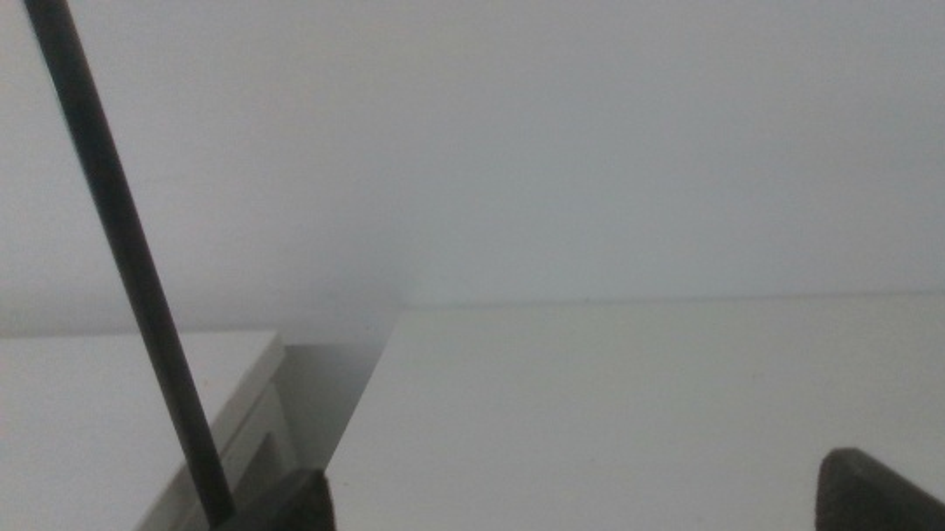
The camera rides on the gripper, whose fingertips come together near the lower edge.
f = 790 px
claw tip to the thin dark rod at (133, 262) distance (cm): 38
